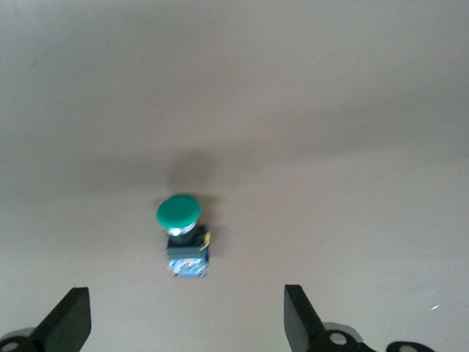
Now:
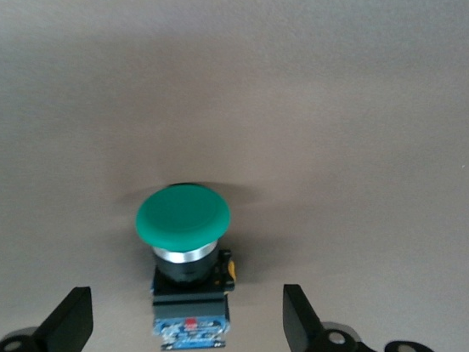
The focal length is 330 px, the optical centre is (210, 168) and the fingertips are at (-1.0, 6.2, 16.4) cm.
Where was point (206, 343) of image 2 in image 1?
[196, 274]
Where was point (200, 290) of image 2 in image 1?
[190, 246]
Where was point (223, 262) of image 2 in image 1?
[202, 233]
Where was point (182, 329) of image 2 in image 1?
[182, 266]
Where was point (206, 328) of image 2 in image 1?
[195, 266]
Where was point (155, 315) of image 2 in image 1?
[168, 259]
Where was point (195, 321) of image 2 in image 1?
[189, 262]
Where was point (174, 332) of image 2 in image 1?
[179, 268]
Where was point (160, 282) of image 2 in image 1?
[170, 243]
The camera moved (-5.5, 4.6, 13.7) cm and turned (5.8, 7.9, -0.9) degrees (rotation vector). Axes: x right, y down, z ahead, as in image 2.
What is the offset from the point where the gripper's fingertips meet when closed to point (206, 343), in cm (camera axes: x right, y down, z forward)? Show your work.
In image 1: (196, 274)
Lens distortion: small
With the camera's turn undone = (196, 274) rotated by (-5.8, -7.9, 0.9) degrees = (146, 314)
Disparity in x = 146 - 206 = -60 px
Pixels from centre = 146 - 210 = -64 px
Depth = (focal length * move right - pixels from centre * move ahead) / disparity = (330 * (-5.5) - (-64) * 13.7) / (-60) = (-1815 - (-876.8)) / (-60) = -938.2 / (-60) = 15.6 cm
Right of the camera = (x - centre x) * depth / focal length = (206 - 210) * 15.6 / 330 = -0.2 cm
Down from the camera = (y - centre y) * depth / focal length = (343 - 168) * 15.6 / 330 = 8.3 cm
Offset = (right, down, depth) - fingertips = (-0.2, 8.3, 15.6) - (-1.0, 6.2, 16.4) = (0.8, 2.1, -0.8) cm
If I closed now, would that point be between the fingertips? no
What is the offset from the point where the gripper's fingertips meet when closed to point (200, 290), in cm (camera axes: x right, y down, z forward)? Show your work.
In image 1: (190, 246)
Lens distortion: small
With the camera's turn undone = (190, 246) rotated by (-5.8, -7.9, 0.9) degrees = (141, 283)
Disparity in x = 141 - 200 = -59 px
Pixels from centre = 141 - 210 = -69 px
Depth = (focal length * move right - pixels from centre * move ahead) / disparity = (330 * (-5.5) - (-69) * 13.7) / (-59) = (-1815 - (-945.3)) / (-59) = -869.7 / (-59) = 14.7 cm
Right of the camera = (x - centre x) * depth / focal length = (200 - 210) * 14.7 / 330 = -0.4 cm
Down from the camera = (y - centre y) * depth / focal length = (290 - 168) * 14.7 / 330 = 5.4 cm
Offset = (right, down, depth) - fingertips = (-0.4, 5.4, 14.7) - (-1.0, 6.2, 16.4) = (0.6, -0.8, -1.7) cm
If I closed now, would that point be between the fingertips? yes
